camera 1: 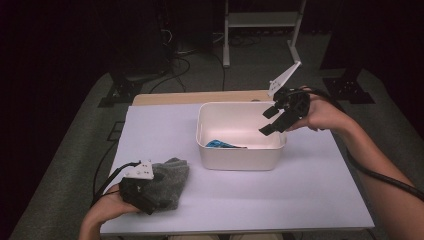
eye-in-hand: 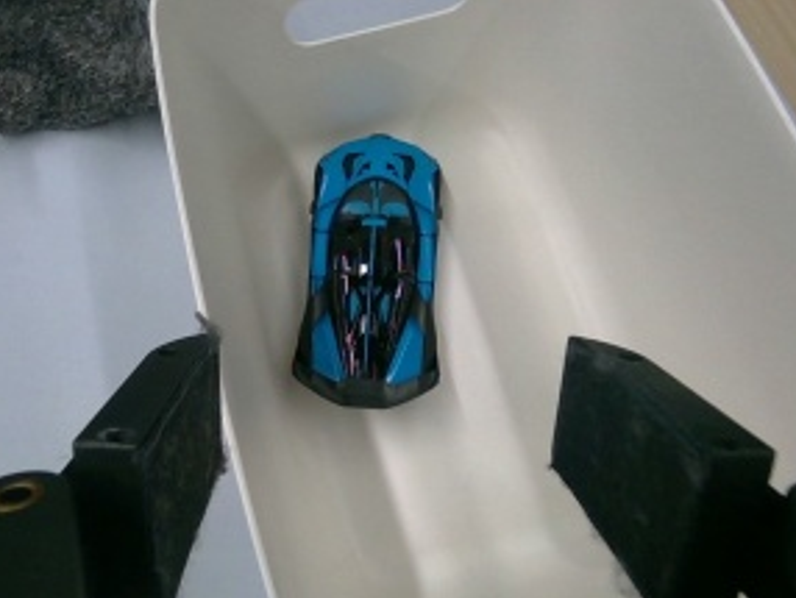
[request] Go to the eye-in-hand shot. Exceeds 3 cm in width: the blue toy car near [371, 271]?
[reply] yes
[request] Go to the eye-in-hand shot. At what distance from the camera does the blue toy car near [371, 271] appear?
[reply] 29.5 cm
